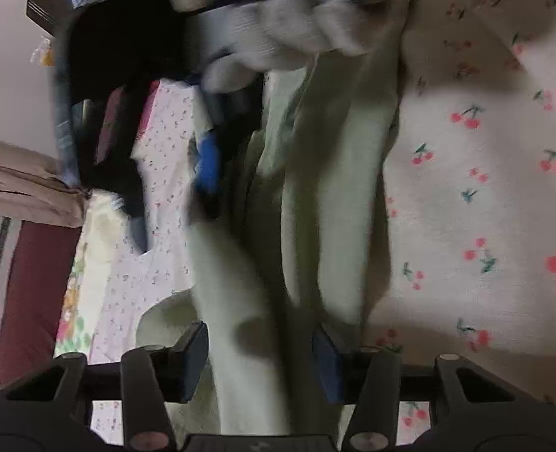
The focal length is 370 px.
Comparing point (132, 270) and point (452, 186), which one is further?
point (132, 270)

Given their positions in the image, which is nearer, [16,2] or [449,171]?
[449,171]

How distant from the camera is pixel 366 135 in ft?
0.604

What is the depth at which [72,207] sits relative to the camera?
184.1 cm

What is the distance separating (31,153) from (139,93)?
7.402 feet

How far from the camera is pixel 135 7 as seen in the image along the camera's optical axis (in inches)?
4.74

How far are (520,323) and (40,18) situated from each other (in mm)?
1645

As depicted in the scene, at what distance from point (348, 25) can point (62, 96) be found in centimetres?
10.3

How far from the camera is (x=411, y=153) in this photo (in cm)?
16.6

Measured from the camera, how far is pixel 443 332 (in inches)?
5.11

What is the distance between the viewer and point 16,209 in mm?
1678

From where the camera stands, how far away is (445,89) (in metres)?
0.160

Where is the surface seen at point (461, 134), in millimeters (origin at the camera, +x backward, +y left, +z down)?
(-146, -80, -40)

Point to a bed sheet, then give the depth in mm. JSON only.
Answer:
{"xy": [505, 207], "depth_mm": 122}

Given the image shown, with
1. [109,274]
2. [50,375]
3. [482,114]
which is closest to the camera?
[50,375]

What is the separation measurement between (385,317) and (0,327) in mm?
2290

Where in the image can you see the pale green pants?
[325, 207]

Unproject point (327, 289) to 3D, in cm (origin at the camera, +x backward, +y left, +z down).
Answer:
(-17.0, -2.3, 2.9)

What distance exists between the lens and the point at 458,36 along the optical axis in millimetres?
161
